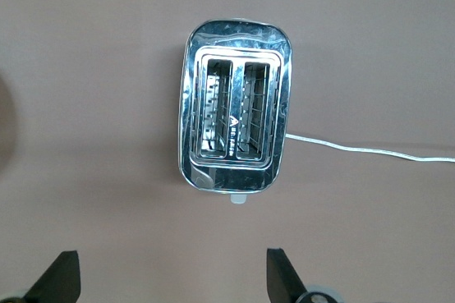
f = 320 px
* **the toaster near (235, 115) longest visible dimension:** 24.5 cm
